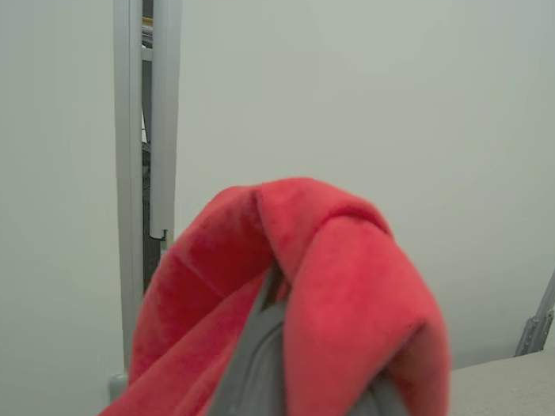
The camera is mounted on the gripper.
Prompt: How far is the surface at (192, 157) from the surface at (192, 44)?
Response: About 14.8cm

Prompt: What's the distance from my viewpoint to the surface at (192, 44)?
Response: About 51.9cm

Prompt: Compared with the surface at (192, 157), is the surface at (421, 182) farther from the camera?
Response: Yes

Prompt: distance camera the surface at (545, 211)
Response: About 91.2cm

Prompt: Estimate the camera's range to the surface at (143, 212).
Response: About 57.7cm

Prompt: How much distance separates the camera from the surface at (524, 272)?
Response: About 97.8cm

